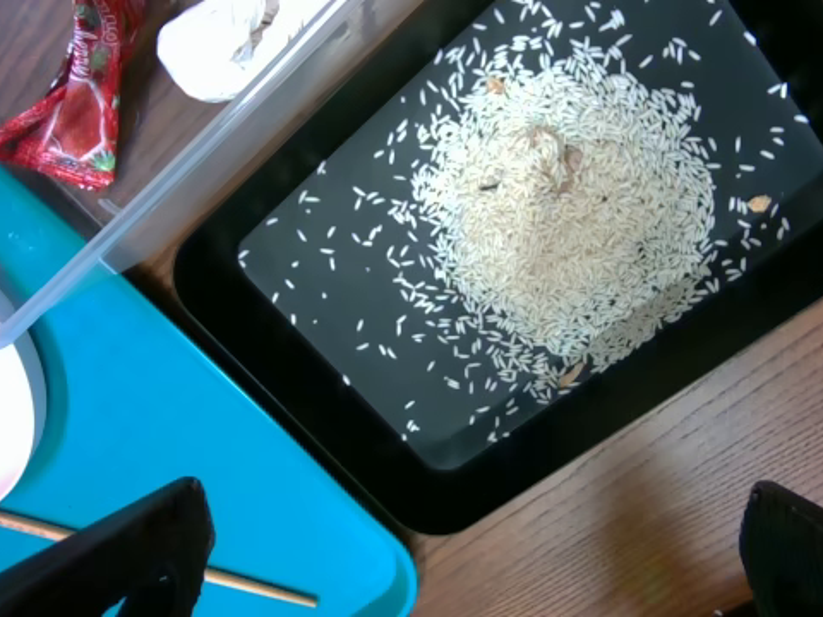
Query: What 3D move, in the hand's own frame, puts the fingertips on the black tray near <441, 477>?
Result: left: 1.9 cm; down: 14.3 cm; forward: 16.9 cm
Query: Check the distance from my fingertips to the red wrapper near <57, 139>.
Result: 27.4 cm
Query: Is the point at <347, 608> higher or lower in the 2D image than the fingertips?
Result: lower
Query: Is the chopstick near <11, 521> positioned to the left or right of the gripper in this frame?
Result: left
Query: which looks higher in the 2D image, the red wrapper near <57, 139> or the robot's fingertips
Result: the red wrapper near <57, 139>
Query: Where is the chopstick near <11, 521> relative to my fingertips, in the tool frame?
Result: left: 28.3 cm; down: 18.8 cm; forward: 17.7 cm
